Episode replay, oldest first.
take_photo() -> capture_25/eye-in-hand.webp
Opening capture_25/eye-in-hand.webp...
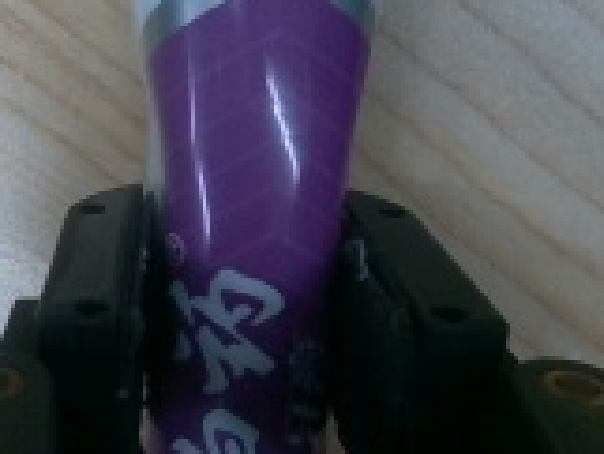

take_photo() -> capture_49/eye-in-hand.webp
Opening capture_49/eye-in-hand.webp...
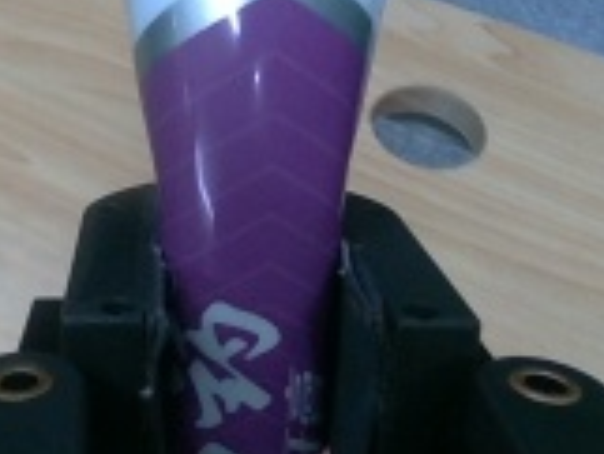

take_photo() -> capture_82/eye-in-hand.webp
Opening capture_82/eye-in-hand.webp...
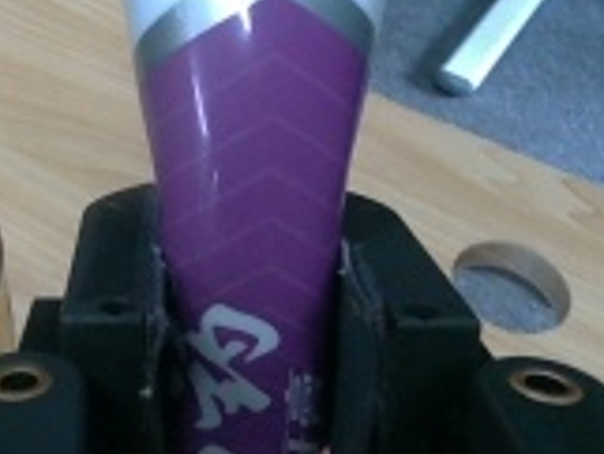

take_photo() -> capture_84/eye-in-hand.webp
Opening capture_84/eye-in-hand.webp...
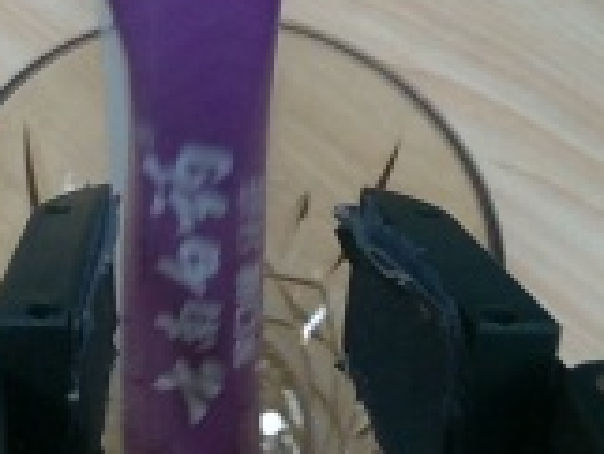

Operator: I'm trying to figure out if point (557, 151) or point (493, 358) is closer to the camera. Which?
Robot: point (493, 358)
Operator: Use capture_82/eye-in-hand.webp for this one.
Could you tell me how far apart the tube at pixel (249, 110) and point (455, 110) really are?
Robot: 135.8 cm
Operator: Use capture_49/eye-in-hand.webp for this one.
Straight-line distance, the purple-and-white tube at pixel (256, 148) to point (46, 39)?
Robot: 32.4 cm
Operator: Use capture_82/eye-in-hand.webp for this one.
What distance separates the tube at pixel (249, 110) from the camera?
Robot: 8.2 cm
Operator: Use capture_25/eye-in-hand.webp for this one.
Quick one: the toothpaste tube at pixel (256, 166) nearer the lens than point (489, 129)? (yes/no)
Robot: yes
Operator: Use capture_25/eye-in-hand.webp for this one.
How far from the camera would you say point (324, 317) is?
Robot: 8.8 cm
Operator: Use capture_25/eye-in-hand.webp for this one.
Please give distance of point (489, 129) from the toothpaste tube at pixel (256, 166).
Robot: 4.8 cm
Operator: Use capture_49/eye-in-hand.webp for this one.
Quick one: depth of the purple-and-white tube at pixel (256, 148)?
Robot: 8.3 cm
